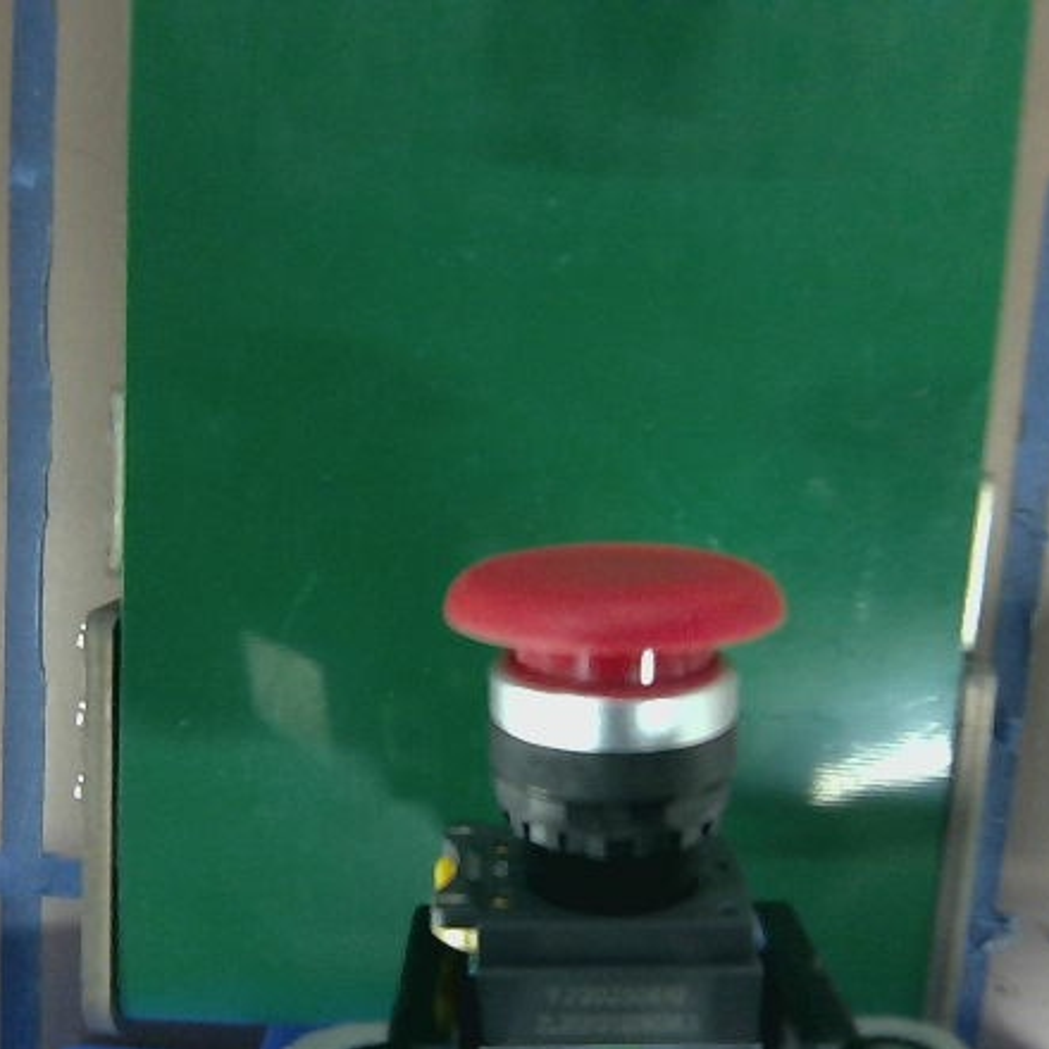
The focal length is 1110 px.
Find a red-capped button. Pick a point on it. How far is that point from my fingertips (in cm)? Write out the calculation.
Where the fingertips would meet: pixel (600, 972), depth: about 16.0 cm
Red-capped button: pixel (594, 618), depth: about 13.0 cm
Ahead = object depth - fingertip depth = 13.0 - 16.0 = -3.0 cm
Right of the fingertips: about -0.3 cm
Down from the fingertips: about -5.2 cm
Distance = sqrt(ahead^2 + right^2 + down^2) = sqrt((-3.0)^2 + (-0.3)^2 + (-5.2)^2) = 6.0 cm
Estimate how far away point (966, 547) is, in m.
0.194
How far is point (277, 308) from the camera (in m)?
0.189
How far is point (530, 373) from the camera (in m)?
0.190
